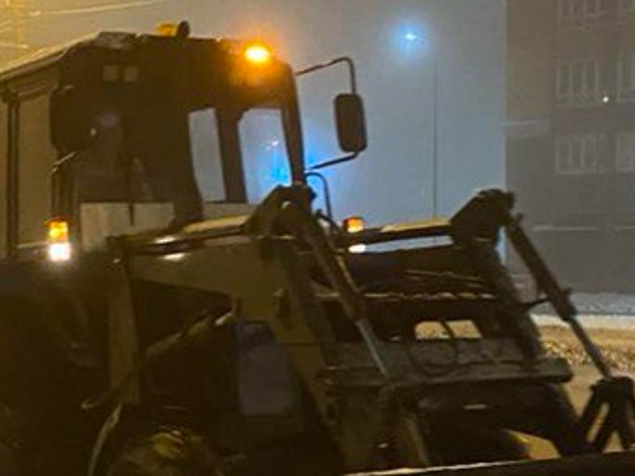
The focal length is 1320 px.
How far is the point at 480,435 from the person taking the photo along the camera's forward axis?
6.00m

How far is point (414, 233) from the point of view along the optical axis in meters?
6.24

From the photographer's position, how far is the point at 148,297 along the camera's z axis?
655 centimetres

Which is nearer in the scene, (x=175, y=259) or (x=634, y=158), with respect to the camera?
(x=175, y=259)

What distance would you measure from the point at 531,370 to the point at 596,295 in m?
38.9

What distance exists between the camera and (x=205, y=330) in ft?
19.9

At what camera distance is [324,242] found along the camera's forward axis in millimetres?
5568

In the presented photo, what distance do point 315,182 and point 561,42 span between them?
145 feet

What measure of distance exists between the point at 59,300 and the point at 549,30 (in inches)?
1796

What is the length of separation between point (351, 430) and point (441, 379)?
1.39 feet

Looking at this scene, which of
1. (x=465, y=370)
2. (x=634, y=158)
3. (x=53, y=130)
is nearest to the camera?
(x=465, y=370)

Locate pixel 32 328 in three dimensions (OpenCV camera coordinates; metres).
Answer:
(-1.52, 0.48, 7.26)

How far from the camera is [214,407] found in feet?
20.5

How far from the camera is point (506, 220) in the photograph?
19.3 feet

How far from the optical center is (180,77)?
732 cm

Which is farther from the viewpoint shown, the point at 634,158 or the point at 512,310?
the point at 634,158

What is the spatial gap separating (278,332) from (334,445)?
1.77 feet

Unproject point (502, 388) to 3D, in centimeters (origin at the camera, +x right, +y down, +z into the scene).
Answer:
(79, 64, 560)

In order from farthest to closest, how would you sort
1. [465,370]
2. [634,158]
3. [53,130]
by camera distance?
[634,158] → [53,130] → [465,370]

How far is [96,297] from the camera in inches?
272

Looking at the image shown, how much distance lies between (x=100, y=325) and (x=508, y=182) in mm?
47613

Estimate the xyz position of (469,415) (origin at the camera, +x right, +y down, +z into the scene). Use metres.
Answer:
(0.66, 0.77, 5.75)

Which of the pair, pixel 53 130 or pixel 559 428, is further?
pixel 53 130
